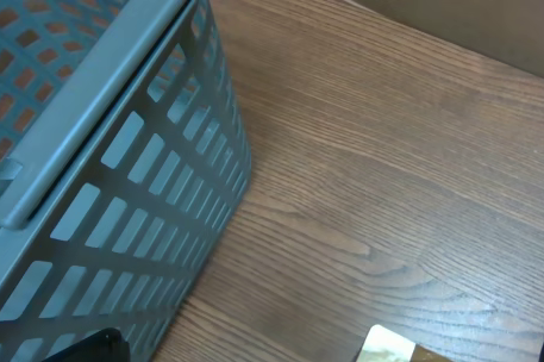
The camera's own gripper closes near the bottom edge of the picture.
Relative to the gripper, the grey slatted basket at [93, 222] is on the left.
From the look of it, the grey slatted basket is one hundred seventy-six millimetres from the camera.
